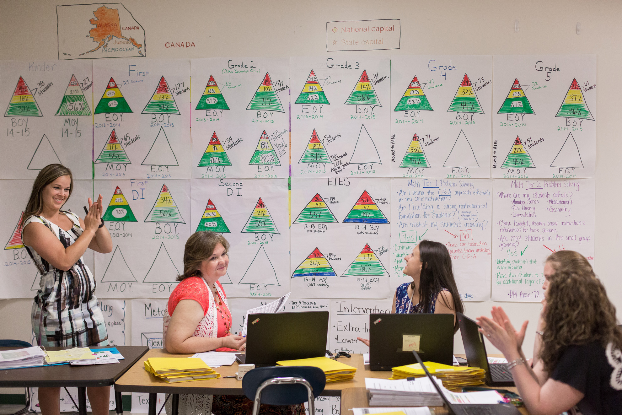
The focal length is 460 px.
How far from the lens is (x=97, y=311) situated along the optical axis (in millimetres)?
2998

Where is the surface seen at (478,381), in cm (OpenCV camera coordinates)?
(78, 81, 213)

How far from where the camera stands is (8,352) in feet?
7.93

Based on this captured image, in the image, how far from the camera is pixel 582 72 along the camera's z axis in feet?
12.0

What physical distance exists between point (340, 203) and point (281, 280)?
80 cm

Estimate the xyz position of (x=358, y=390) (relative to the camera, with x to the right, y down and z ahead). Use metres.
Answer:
(0.21, 0.82, 2.05)

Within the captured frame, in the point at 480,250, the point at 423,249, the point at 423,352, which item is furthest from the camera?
the point at 480,250

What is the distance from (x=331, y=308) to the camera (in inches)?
148

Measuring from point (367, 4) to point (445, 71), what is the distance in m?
0.84

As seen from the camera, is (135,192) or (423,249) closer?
(423,249)

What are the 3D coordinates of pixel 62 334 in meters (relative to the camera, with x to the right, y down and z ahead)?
(-1.52, 0.77, 2.80)

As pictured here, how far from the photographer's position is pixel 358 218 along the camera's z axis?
12.3ft

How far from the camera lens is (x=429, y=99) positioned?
373 centimetres

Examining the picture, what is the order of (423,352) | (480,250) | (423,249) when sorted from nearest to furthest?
(423,352) < (423,249) < (480,250)

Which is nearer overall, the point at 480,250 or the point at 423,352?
the point at 423,352

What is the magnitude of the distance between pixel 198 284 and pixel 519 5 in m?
3.31

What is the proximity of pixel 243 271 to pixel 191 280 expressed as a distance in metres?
1.13

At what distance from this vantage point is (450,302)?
2865mm

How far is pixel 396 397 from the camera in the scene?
187 cm

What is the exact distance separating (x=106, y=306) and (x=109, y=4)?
255 cm

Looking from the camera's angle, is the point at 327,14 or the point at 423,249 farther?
the point at 327,14

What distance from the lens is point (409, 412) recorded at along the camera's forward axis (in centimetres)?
178

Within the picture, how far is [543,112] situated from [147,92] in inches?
128
